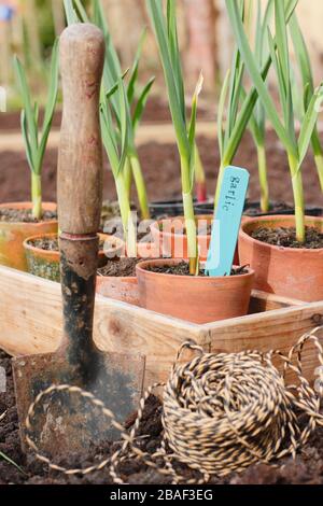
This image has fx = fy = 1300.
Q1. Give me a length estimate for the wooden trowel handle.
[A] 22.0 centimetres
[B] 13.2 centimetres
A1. B

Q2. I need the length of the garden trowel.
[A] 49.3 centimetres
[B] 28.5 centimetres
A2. B

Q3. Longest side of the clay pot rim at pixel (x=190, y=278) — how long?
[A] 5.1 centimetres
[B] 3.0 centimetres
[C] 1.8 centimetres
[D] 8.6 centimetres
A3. D

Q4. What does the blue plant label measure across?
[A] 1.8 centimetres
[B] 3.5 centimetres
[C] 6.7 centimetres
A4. A

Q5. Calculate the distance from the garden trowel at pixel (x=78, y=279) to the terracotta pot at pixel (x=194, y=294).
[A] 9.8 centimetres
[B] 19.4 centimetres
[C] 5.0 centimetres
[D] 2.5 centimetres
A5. A

